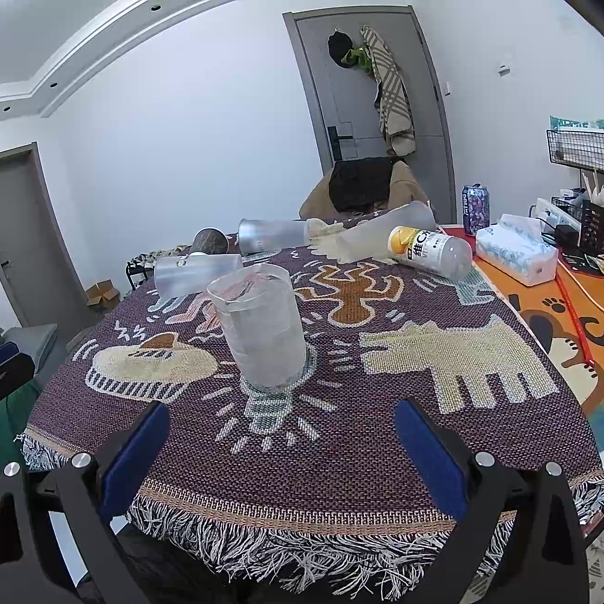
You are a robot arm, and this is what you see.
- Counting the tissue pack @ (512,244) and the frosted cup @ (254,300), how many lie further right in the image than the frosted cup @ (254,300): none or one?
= one
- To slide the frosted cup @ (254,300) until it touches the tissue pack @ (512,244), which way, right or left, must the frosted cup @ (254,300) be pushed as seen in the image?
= right
